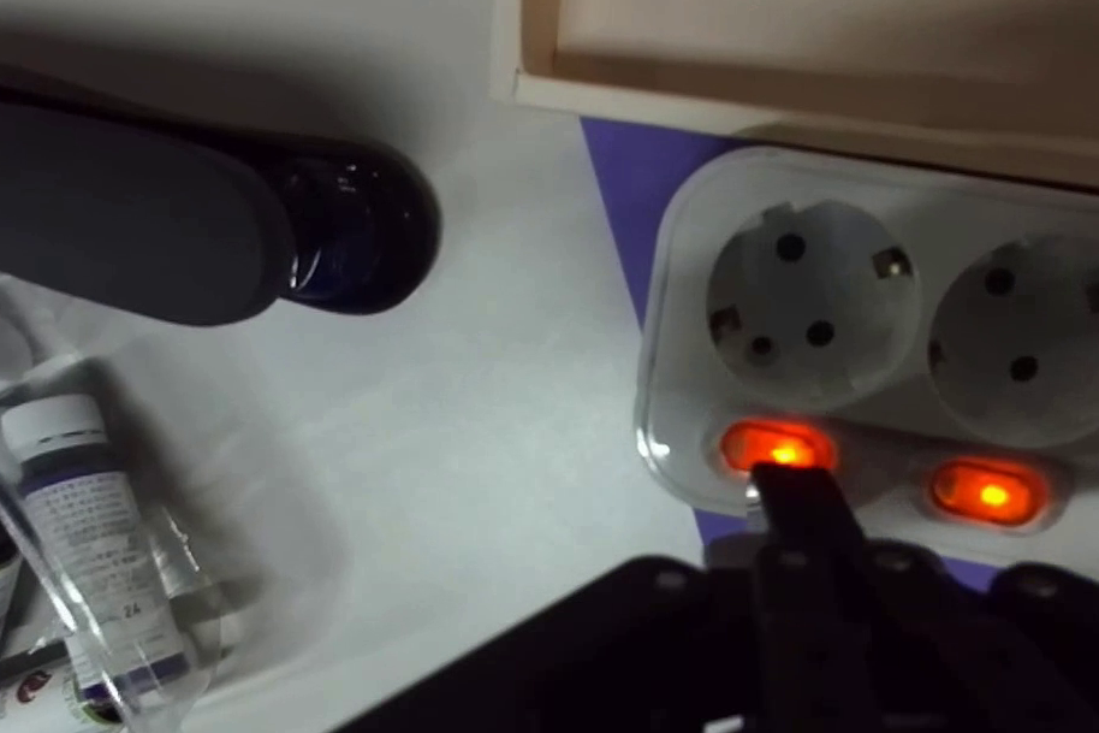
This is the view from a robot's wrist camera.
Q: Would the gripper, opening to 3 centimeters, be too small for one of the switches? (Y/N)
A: N
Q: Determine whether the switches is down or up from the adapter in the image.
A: down
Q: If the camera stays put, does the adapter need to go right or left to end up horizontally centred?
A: left
